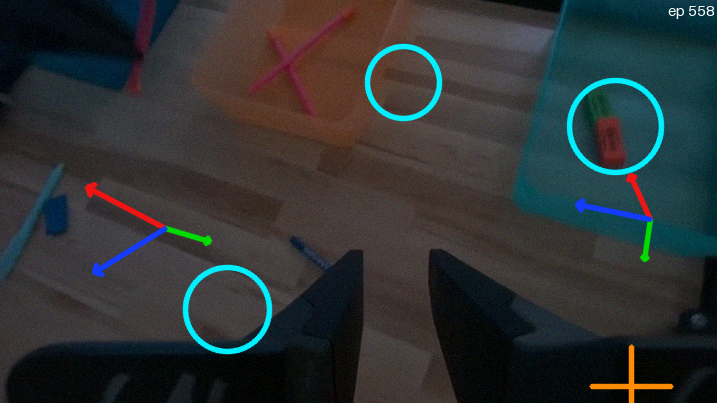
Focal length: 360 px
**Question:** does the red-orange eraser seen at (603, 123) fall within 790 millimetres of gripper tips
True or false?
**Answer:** True.

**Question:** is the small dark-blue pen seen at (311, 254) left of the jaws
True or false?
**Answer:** True.

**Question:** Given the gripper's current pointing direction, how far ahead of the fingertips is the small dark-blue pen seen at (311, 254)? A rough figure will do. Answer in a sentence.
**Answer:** The approach-axis offset between the TCP and the small dark-blue pen seen at (311, 254) is 232 millimetres.

